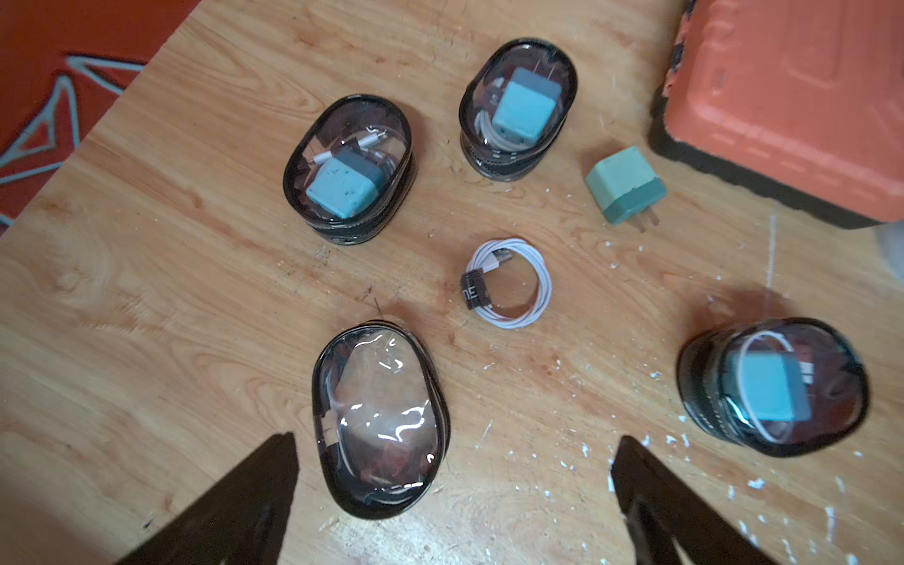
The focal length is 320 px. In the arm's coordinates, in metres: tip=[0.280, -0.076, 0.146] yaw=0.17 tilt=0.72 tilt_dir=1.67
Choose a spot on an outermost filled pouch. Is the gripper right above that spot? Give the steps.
Outermost filled pouch: pixel (772, 387)
Where the gripper would land: (445, 399)
Gap right in the image: about 0.210 m
Gap up in the image: about 0.009 m
Image right, in the arm's axes = (cos(yaw), sin(yaw)) = (cos(0.17), sin(0.17)) = (0.986, 0.169)
Image up, in the arm's axes = (-sin(yaw), cos(yaw)) = (-0.169, 0.986)
Move = gap right * image right + gap up * image up = 0.210 * (0.986, 0.169) + 0.009 * (-0.169, 0.986) = (0.206, 0.044) m
Goal = tip + move = (0.280, -0.076) + (0.206, 0.044) = (0.486, -0.032) m
Length of the move = sqrt(0.206^2 + 0.044^2) = 0.211 m
Lined up (within 0.02 m)? 0.211 >= 0.02, so no
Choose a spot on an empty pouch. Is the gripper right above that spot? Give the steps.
Empty pouch: pixel (381, 416)
Where the gripper would land: (445, 399)
Gap right in the image: about -0.045 m
Gap up in the image: about -0.010 m
Image right, in the arm's axes = (cos(yaw), sin(yaw)) = (cos(0.17), sin(0.17)) = (0.986, 0.169)
Image up, in the arm's axes = (-sin(yaw), cos(yaw)) = (-0.169, 0.986)
Move = gap right * image right + gap up * image up = -0.045 * (0.986, 0.169) + (-0.010) * (-0.169, 0.986) = (-0.043, -0.017) m
Goal = tip + move = (0.280, -0.076) + (-0.043, -0.017) = (0.237, -0.093) m
Length of the move = sqrt((-0.043)^2 + (-0.017)^2) = 0.046 m
Lined up (within 0.02 m)? 0.046 >= 0.02, so no
